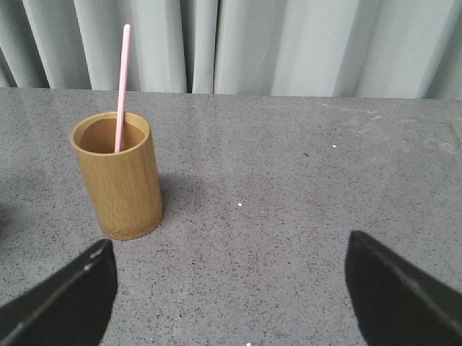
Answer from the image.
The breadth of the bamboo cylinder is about 0.07 meters.
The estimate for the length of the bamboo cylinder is 0.15 meters.
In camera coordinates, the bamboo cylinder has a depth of 0.36 meters.
